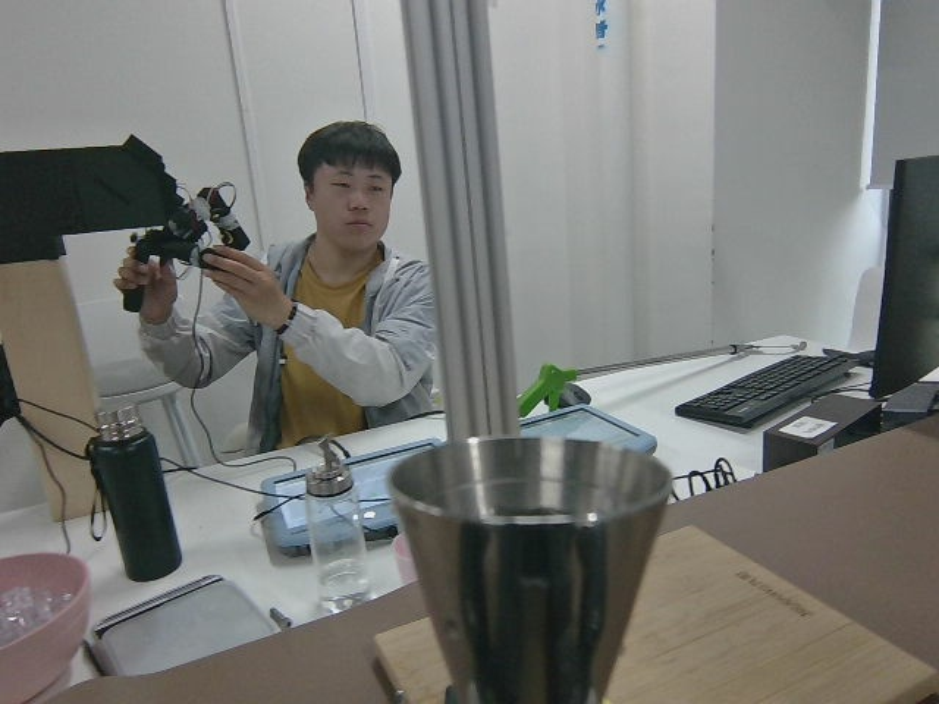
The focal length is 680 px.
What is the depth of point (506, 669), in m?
0.104
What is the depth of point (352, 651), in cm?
55.0
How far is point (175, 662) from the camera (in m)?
0.665
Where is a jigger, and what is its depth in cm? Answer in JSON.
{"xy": [530, 531], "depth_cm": 9.5}
